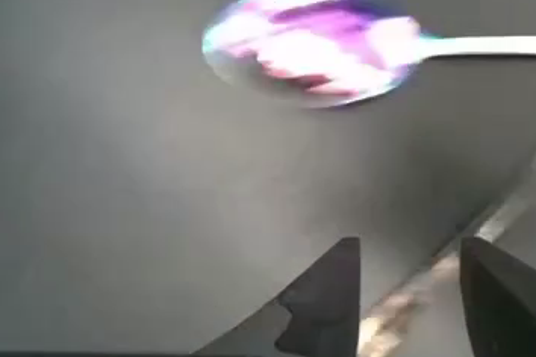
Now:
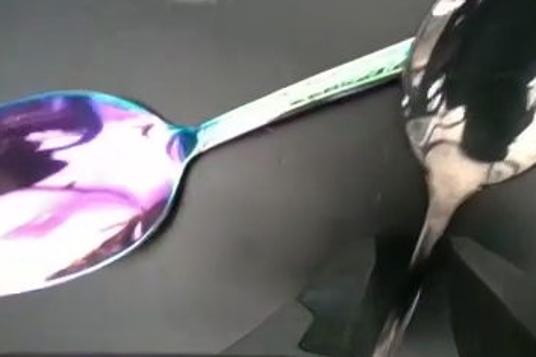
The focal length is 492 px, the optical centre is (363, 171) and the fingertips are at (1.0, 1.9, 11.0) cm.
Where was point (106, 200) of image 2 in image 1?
[368, 61]
